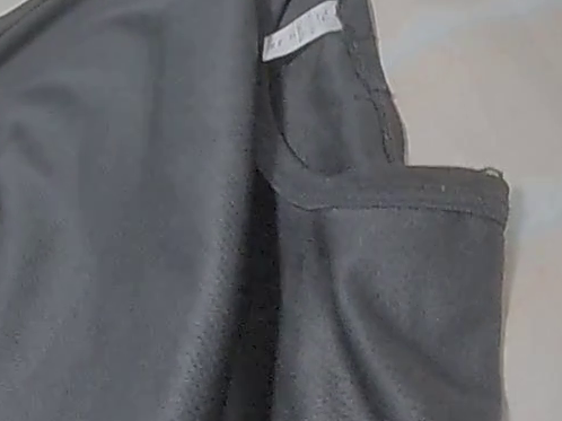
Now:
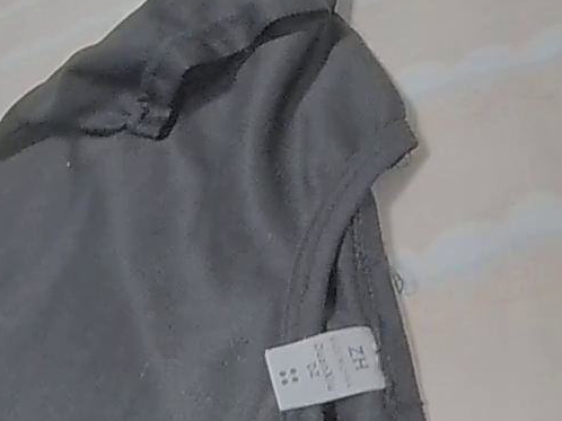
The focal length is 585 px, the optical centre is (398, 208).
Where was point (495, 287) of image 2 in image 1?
out of view
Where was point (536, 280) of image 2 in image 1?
out of view
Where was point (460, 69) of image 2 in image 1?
out of view
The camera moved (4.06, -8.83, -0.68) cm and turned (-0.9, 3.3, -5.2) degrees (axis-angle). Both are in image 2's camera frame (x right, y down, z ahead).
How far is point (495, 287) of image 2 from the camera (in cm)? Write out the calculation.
Same point in image 1: out of view, so can't triangulate
Estimated depth ≈ 17.7 cm
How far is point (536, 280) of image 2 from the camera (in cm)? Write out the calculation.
Same point in image 1: out of view, so can't triangulate
Estimated depth ≈ 17.5 cm
